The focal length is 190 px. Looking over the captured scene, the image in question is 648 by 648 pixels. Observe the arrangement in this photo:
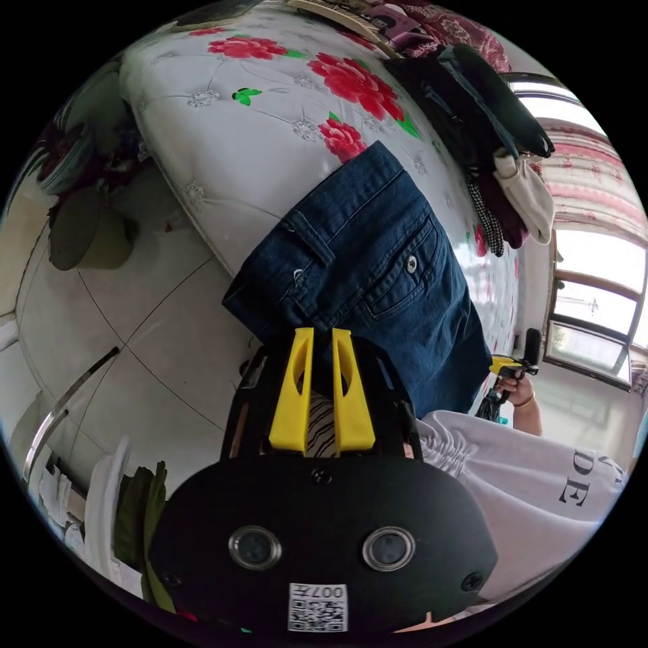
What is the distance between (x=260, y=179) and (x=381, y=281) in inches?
6.05

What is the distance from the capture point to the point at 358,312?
0.615ft

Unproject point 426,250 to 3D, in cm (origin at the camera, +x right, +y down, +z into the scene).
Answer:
(12.2, -9.9, 20.3)

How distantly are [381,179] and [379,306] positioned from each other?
0.472 ft

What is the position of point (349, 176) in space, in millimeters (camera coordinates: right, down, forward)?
(22, -156, 152)

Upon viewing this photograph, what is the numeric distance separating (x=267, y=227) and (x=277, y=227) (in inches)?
0.60

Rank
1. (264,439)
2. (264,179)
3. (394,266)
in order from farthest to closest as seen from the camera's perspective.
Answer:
(394,266) > (264,179) > (264,439)

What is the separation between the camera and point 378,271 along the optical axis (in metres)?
0.181

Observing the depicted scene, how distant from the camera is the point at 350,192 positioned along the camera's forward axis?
157 millimetres

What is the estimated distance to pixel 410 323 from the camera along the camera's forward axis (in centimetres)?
22.5

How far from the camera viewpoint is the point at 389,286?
0.190 metres

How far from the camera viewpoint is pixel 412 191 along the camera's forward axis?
0.584ft

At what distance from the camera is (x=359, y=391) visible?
3.19 inches

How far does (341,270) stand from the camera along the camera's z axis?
0.174 meters

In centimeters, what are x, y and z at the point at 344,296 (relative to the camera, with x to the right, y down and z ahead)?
(1.6, -3.3, 17.8)

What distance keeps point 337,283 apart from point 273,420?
13.7 centimetres

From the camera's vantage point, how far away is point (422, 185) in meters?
0.252

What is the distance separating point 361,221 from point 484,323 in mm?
683

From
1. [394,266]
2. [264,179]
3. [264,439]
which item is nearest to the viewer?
[264,439]

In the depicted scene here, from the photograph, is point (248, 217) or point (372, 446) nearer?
point (372, 446)

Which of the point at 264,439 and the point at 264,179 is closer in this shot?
the point at 264,439

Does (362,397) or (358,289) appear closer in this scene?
(362,397)
